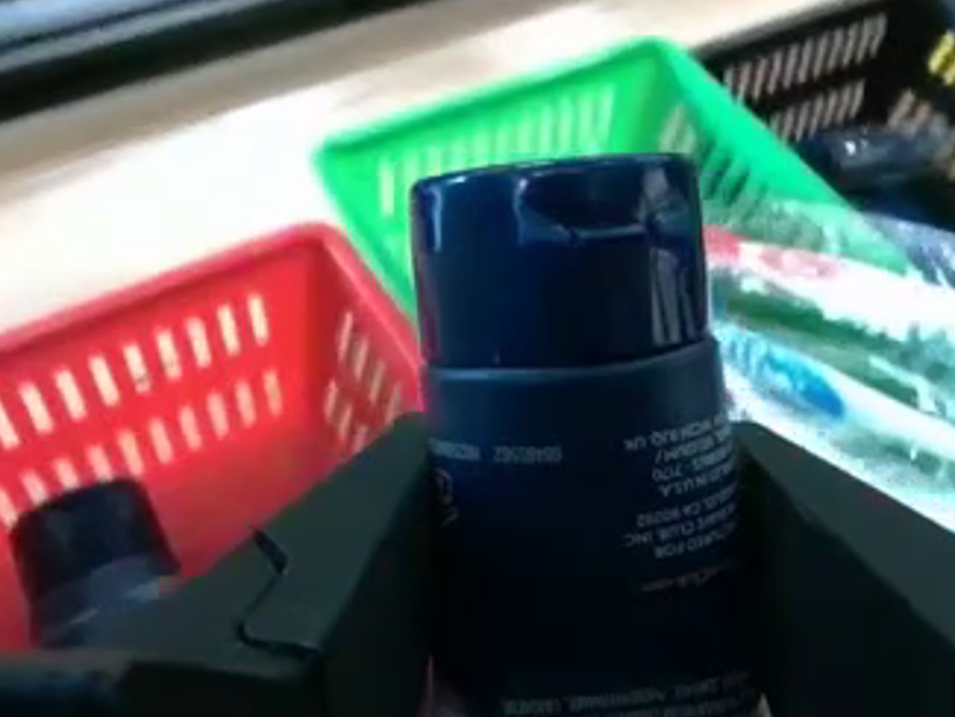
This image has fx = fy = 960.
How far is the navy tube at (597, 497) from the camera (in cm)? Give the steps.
True size ≈ 2.9 cm
Edge pixels: (437, 503), (739, 492)
Size in pixels = √((739 - 437)² + (503 - 492)²) = 302 px
Depth = focal length · true size / size in pixels = 960 · 2.9 / 302 = 9.2 cm
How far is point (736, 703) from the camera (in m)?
0.088
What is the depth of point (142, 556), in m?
0.191
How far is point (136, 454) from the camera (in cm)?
21.3
